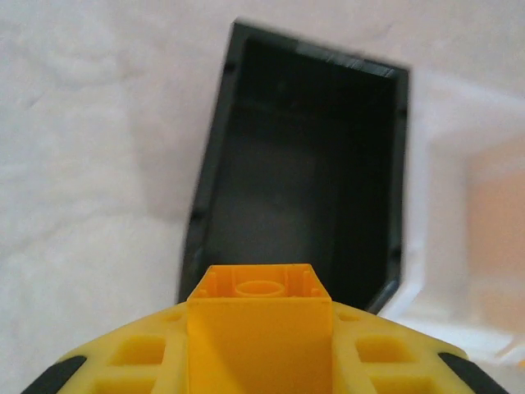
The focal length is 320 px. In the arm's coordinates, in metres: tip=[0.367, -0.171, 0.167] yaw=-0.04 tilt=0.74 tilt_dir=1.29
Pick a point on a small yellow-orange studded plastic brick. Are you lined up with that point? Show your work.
Small yellow-orange studded plastic brick: pixel (261, 320)
Spot straight below the gripper: (260, 319)
Offset right in the image ≈ -0.006 m
Offset up in the image ≈ 0.003 m
Image right, in the arm's axes = (cos(yaw), sin(yaw)) = (cos(-0.04), sin(-0.04)) = (0.999, -0.040)
Image up, in the arm's axes = (-sin(yaw), cos(yaw)) = (0.040, 0.999)
Move = offset right · image right + offset up · image up = -0.006 · (0.999, -0.040) + 0.003 · (0.040, 0.999) = (-0.006, 0.003) m
New position = tip + move = (0.367, -0.171) + (-0.006, 0.003) = (0.361, -0.168) m
Length of the move = √((-0.006)² + 0.003²) = 0.007 m
Lined up (within 0.02 m)? 0.007 < 0.02, so yes
